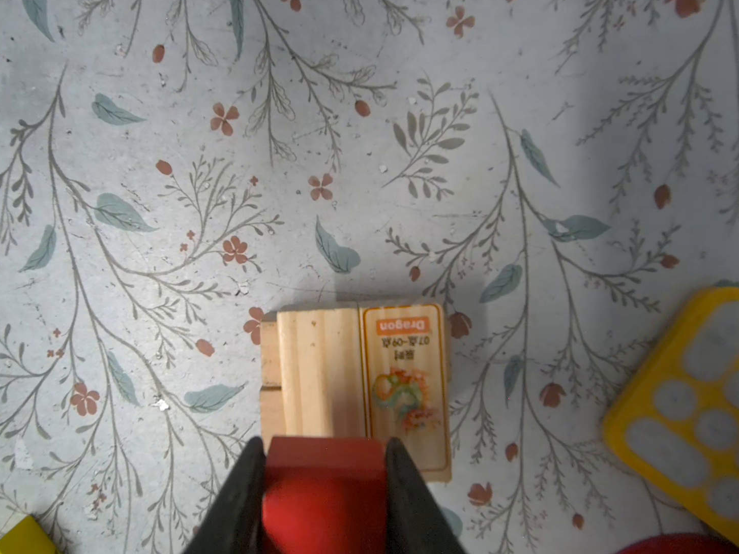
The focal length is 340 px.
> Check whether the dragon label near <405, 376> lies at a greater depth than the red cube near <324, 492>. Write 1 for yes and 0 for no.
1
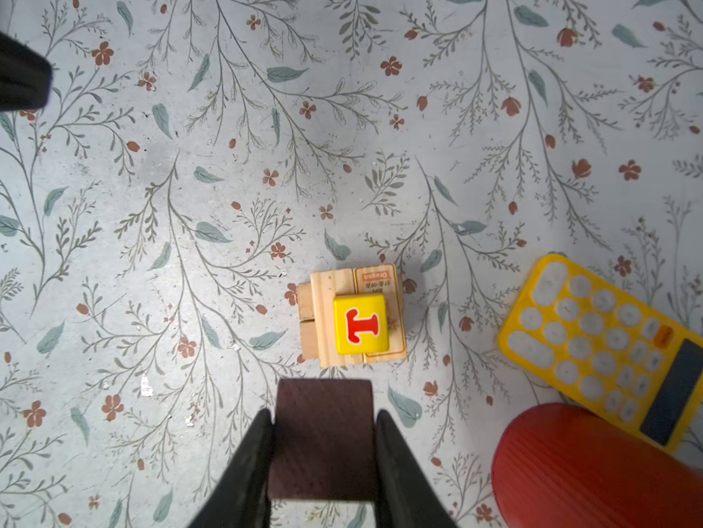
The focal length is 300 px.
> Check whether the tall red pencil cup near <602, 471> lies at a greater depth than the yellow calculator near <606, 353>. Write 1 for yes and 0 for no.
0
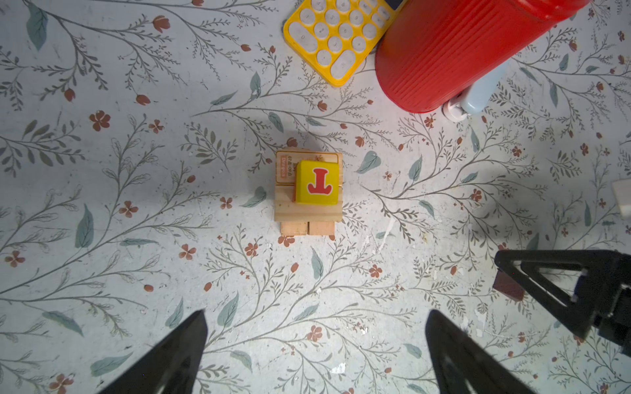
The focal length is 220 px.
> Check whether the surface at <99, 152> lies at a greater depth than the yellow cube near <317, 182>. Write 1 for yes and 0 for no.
1
